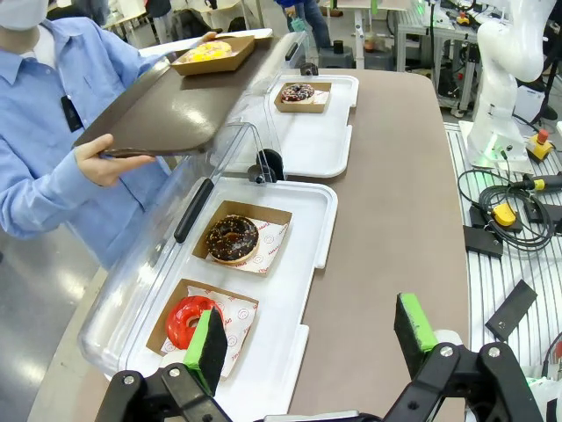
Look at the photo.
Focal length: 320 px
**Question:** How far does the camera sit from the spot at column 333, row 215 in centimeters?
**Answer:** The distance between the lens and the spot at column 333, row 215 is 55.3 centimeters.

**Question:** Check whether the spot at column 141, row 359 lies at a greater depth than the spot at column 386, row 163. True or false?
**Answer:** false

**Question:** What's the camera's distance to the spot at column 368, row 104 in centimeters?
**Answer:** The camera sees the spot at column 368, row 104 at a depth of 82.0 centimeters.

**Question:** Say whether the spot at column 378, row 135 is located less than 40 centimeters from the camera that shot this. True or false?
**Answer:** false

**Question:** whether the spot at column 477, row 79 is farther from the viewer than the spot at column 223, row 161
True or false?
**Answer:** true

